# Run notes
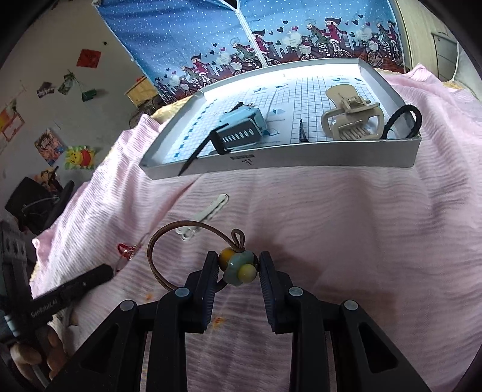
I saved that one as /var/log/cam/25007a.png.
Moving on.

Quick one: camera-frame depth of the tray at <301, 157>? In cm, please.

14.6 cm.

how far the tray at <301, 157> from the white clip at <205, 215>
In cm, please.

10.1 cm.

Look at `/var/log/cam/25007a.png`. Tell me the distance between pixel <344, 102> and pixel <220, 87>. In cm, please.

30.6 cm.

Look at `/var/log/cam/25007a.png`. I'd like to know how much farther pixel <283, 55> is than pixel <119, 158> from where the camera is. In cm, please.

32.5 cm.

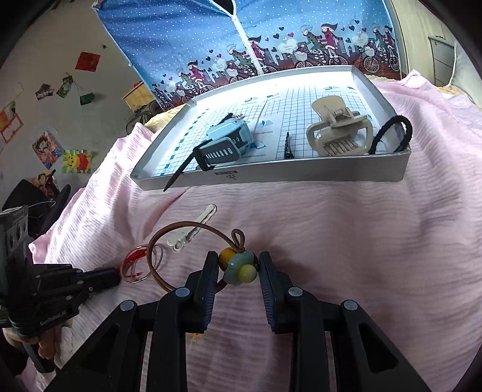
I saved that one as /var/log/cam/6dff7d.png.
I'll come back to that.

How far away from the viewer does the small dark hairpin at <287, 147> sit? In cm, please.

18.3 cm.

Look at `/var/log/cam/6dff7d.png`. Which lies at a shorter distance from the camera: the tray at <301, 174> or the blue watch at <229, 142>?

The blue watch.

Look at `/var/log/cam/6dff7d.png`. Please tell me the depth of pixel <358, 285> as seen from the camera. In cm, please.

8.5 cm.

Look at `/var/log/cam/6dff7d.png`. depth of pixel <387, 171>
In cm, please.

10.7 cm.

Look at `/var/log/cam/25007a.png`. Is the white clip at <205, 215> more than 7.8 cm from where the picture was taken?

Yes.

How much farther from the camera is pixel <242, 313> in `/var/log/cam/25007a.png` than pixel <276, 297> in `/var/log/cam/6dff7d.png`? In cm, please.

2.8 cm.

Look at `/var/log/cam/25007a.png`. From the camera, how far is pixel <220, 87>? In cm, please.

33.5 cm.

